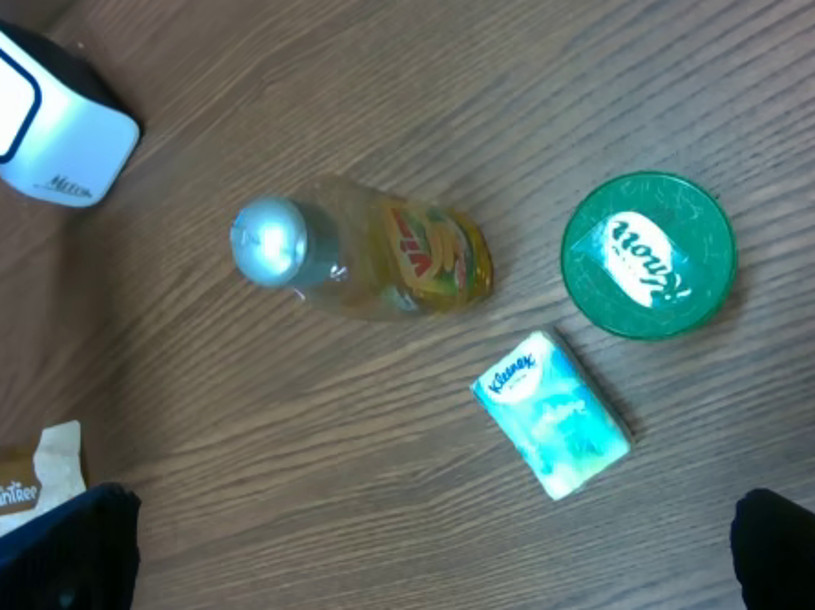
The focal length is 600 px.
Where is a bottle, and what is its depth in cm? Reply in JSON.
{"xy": [401, 265], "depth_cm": 24.3}
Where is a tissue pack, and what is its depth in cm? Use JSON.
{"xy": [552, 413], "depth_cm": 29.6}
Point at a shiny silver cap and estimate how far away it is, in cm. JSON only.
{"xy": [267, 243], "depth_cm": 19.7}
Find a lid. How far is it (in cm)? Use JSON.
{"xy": [644, 254], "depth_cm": 22.3}
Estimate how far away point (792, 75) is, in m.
0.276
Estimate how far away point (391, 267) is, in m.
0.238
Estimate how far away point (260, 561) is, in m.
0.411
